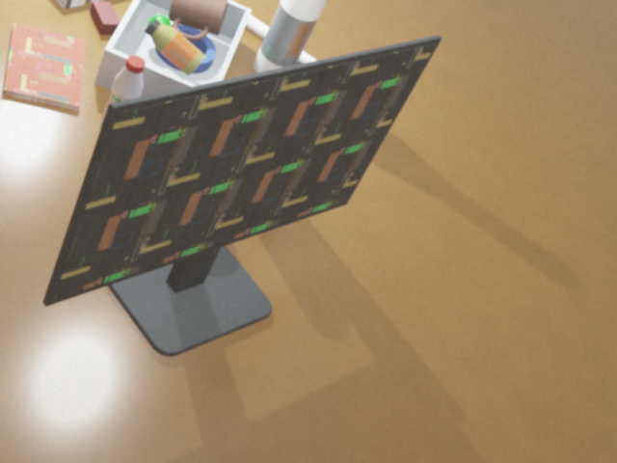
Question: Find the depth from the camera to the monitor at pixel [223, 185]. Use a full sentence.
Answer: The distance from the camera to the monitor at pixel [223, 185] comes out to 1.43 m.

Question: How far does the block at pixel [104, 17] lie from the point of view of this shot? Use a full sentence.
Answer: The block at pixel [104, 17] sits 1.97 m from the camera.

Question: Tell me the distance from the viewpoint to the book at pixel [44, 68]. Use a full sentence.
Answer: The camera sees the book at pixel [44, 68] at a depth of 1.84 m.

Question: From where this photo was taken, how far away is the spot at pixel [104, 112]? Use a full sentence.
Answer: The camera is separated from the spot at pixel [104, 112] by 1.79 m.

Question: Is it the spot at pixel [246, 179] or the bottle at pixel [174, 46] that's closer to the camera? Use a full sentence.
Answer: Looking at the spot at pixel [246, 179] and the bottle at pixel [174, 46], what sits nearer the lens is the spot at pixel [246, 179].

